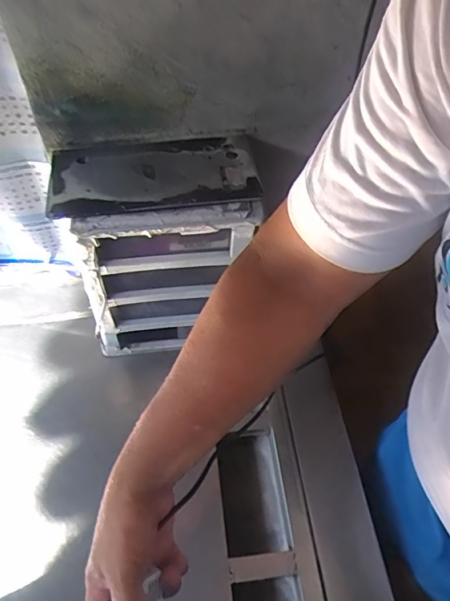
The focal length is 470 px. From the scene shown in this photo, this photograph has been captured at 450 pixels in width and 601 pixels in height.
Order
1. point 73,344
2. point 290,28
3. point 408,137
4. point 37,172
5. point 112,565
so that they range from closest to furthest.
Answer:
1. point 408,137
2. point 112,565
3. point 290,28
4. point 37,172
5. point 73,344

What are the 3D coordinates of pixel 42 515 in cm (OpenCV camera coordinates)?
(-21.8, 25.8, 56.0)

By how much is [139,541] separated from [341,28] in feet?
1.761

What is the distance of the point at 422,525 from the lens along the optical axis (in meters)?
0.560

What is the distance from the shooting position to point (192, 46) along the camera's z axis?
499mm

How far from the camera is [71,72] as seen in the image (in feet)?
1.651

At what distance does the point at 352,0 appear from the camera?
1.604ft

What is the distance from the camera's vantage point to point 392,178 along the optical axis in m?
0.269

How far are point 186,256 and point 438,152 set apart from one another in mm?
342

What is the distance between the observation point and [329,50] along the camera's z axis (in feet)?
1.707

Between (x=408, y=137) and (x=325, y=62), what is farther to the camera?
(x=325, y=62)

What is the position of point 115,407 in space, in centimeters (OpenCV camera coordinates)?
(-15.0, 14.7, 64.2)

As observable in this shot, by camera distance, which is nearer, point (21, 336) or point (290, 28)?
point (290, 28)

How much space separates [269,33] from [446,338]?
0.365 metres

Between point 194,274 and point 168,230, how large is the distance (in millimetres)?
83

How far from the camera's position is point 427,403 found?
14.26 inches

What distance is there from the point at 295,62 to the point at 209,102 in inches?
4.25

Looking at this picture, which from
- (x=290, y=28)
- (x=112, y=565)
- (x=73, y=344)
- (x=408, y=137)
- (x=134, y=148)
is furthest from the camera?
(x=73, y=344)

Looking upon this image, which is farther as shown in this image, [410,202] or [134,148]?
[134,148]

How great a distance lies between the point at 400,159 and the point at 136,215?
0.317 m

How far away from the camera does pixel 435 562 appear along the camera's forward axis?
538mm

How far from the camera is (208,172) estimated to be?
21.65 inches

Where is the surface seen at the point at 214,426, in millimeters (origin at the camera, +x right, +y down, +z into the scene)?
(-9, 103, 379)
